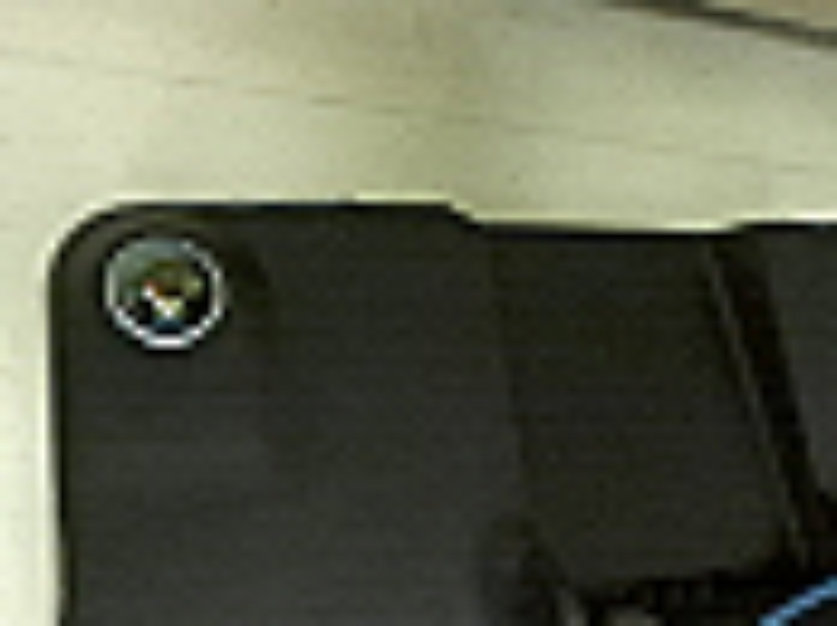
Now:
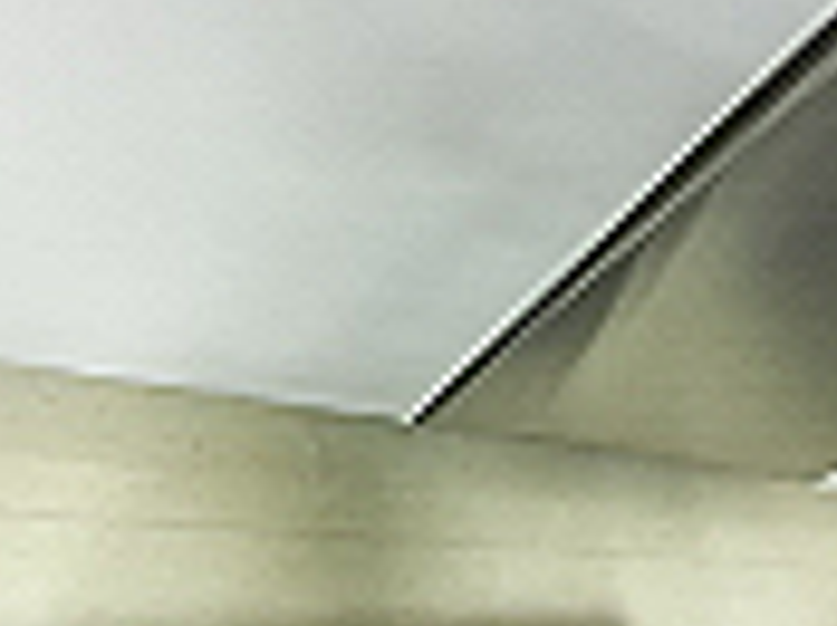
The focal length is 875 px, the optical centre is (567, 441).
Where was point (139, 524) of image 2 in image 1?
[213, 87]
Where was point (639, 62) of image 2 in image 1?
out of view
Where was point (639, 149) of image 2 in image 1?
out of view
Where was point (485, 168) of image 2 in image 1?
out of view
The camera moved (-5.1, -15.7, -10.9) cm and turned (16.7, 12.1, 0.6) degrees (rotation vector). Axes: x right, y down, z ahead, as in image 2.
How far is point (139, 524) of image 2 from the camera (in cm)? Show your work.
In image 1: (213, 87)
Lens distortion: small
With the camera's turn undone = (213, 87) rotated by (-16.7, -12.1, -0.6) degrees = (8, 342)
Parallax in y = 342 - 524 = -182 px
Pixels from centre = 342 - 441 = -99 px
Depth = (focal length * move down - pixels from centre * move ahead) / parallax = (875 * (-15.7) - (-99) * (-10.9)) / (-182) = (-13737.5 - 1079.1) / (-182) = -14816.6 / (-182) = 81.4 cm
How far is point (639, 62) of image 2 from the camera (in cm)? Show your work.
In image 1: out of view, so can't triangulate
Estimated depth ≈ 50.0 cm
